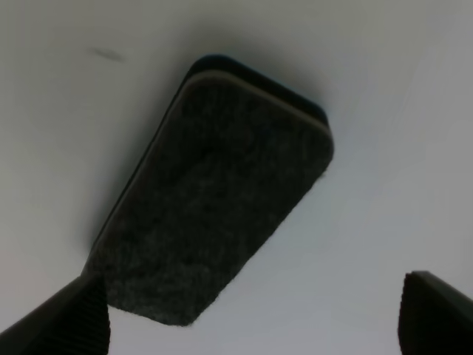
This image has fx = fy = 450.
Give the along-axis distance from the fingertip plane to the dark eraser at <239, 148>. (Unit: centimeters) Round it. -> 3cm
